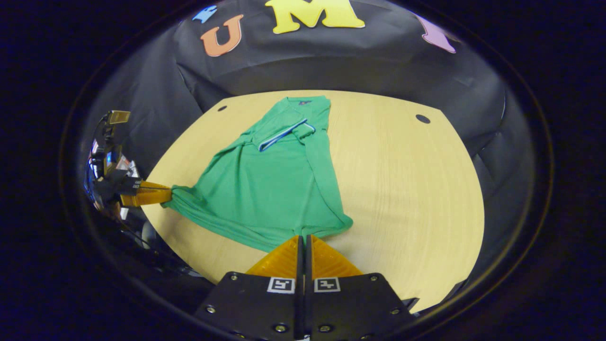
**Compare the depth of point (318, 120) and point (192, 228). Which is farther?**
That's point (318, 120).

**How distant is point (215, 214) from point (402, 101)?**
Approximately 72.1 centimetres.

**From the camera, how far is point (248, 264)?**
Maybe 18.6 centimetres.

